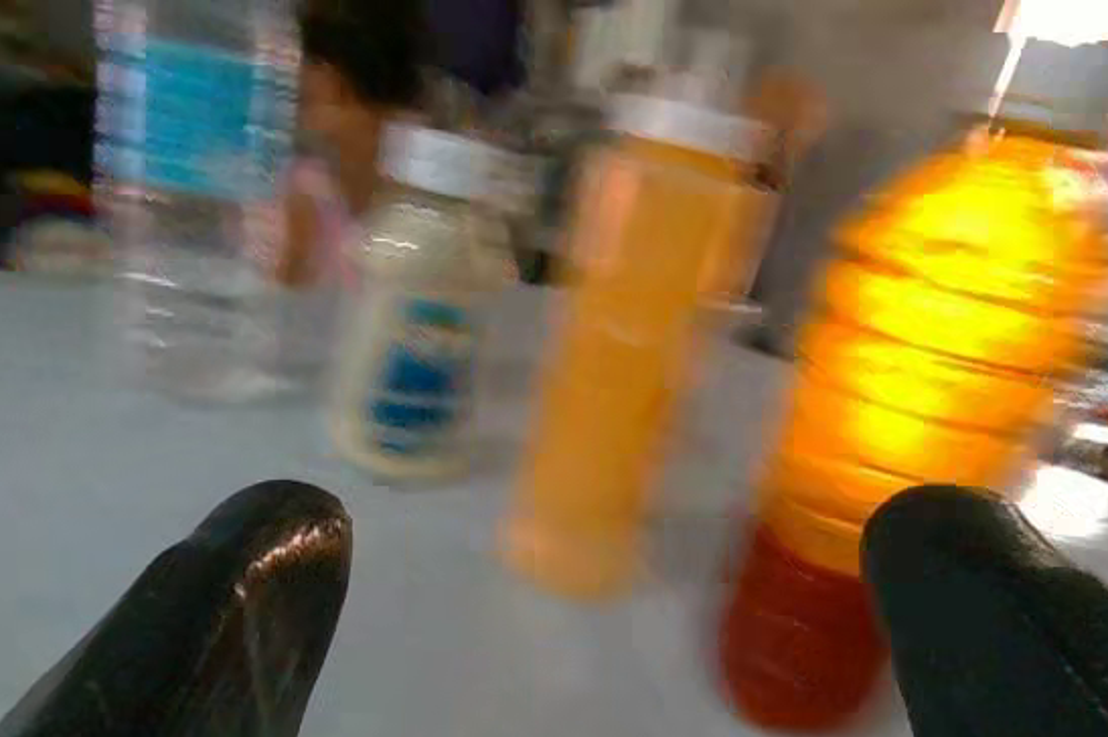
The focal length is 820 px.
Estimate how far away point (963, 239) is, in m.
0.19
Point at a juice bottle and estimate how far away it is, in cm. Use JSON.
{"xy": [942, 335], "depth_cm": 19.2}
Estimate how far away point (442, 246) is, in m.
0.32
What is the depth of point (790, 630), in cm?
23.2
